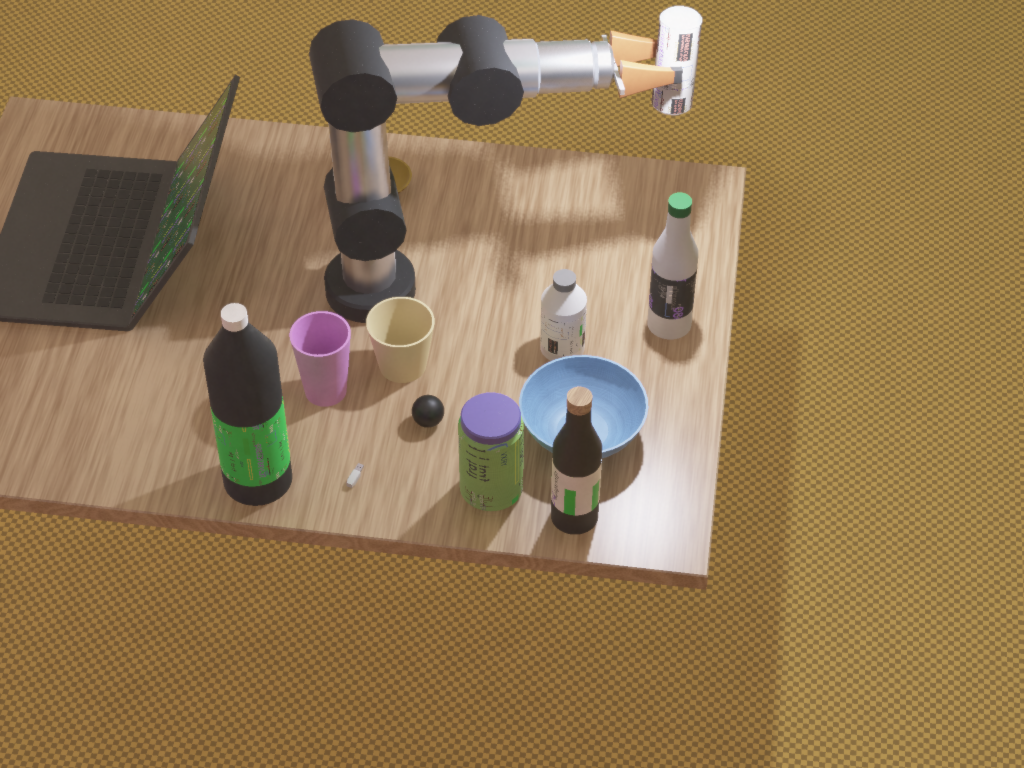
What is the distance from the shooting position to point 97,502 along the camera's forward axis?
8.590 feet

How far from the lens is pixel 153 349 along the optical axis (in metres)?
2.786

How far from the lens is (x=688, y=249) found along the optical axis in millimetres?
2688

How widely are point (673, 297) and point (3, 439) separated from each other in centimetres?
89.1

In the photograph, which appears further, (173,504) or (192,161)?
(192,161)

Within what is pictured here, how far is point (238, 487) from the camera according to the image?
259.3cm

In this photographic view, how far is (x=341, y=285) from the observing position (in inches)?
110.86

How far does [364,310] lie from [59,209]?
489 mm

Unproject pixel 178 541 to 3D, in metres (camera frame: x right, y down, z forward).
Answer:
(-0.558, 0.263, 3.476)

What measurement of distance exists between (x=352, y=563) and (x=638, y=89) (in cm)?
114.5

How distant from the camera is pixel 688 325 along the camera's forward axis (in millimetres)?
2797

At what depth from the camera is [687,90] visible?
2.653 meters

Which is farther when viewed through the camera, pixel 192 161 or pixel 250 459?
pixel 192 161

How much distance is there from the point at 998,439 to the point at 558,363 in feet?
3.999

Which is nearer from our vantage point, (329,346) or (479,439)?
(479,439)

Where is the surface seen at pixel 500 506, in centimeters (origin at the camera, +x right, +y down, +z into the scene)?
(-1.4, 15.3, 259.9)

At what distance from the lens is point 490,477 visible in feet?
8.371
